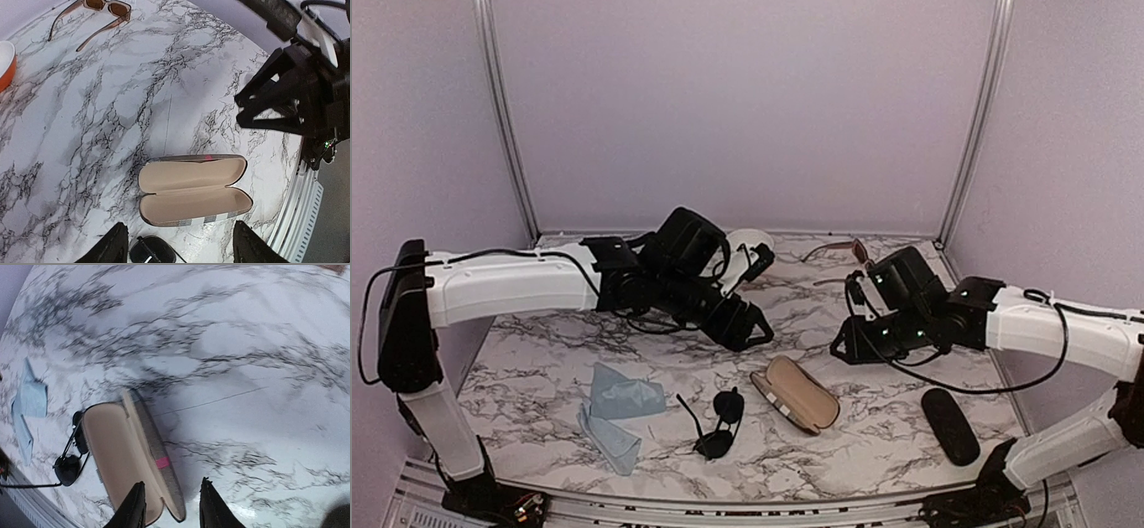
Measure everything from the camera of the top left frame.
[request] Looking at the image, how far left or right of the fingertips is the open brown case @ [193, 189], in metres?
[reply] 0.021 m to the right
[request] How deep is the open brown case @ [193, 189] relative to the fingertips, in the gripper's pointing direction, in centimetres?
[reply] 14.6 cm
